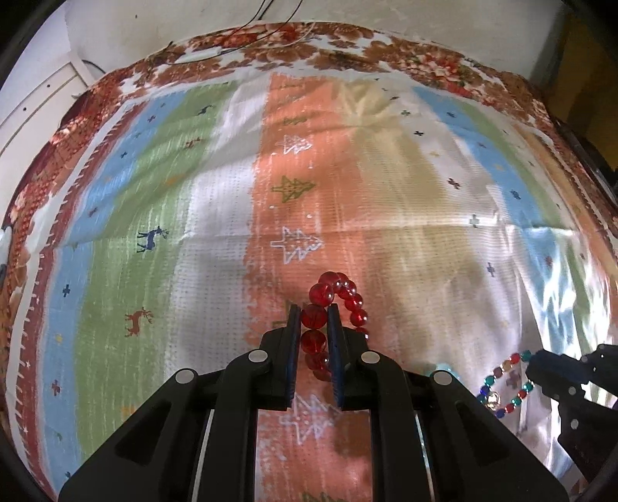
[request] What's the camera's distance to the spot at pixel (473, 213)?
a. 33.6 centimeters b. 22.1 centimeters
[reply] b
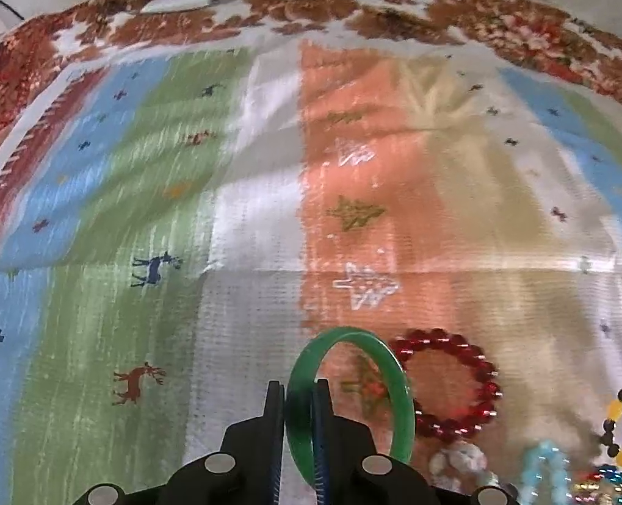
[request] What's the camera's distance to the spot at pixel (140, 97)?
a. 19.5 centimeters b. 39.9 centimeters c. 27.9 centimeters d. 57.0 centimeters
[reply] b
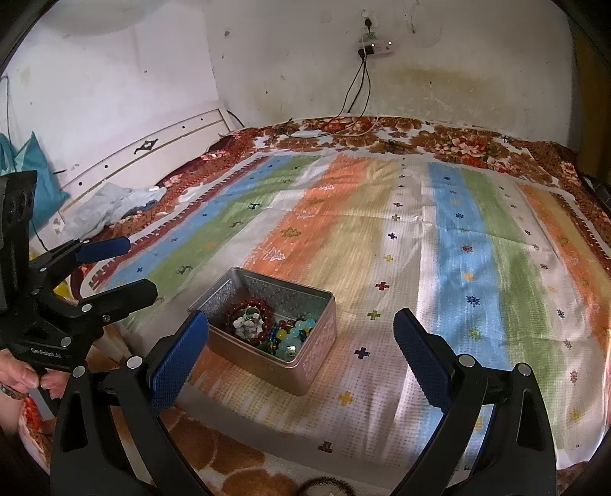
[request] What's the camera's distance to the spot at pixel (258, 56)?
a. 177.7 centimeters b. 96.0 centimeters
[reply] b
